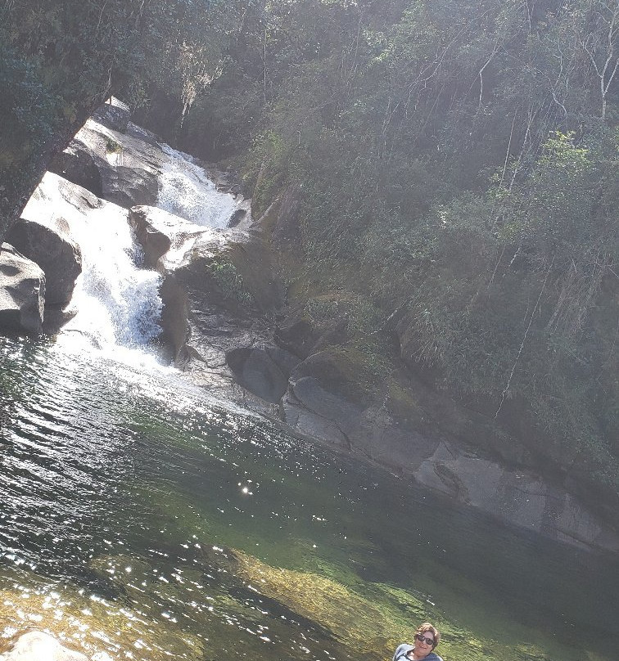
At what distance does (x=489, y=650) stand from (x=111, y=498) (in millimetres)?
6940

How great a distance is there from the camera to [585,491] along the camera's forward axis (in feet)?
76.6

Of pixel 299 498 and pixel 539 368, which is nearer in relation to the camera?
pixel 299 498

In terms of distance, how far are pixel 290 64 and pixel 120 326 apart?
94.6ft

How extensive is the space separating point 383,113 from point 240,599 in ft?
102

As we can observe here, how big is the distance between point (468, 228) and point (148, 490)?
1938cm

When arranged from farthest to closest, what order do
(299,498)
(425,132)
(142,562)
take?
(425,132) → (299,498) → (142,562)

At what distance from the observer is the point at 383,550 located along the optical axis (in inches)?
528

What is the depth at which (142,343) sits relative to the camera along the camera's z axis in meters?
25.1

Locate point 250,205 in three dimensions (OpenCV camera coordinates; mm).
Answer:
(-3733, -7853, 37656)

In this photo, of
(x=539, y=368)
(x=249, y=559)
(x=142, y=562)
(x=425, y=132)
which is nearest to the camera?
(x=142, y=562)

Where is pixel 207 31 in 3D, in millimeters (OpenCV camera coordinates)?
(-3214, -9434, 18875)

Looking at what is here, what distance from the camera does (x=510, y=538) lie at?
63.6 feet

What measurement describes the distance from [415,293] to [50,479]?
759 inches

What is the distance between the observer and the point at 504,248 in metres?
25.8

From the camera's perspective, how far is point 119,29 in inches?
686

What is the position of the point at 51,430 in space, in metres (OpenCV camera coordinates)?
(-5.35, 2.08, 12.43)

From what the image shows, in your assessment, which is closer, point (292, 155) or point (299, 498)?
point (299, 498)

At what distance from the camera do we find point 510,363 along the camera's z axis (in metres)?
24.5

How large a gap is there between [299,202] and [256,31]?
66.1 feet

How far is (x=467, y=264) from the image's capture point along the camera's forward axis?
26547 mm

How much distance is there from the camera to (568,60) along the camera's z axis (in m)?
30.4

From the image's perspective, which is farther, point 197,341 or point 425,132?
point 425,132
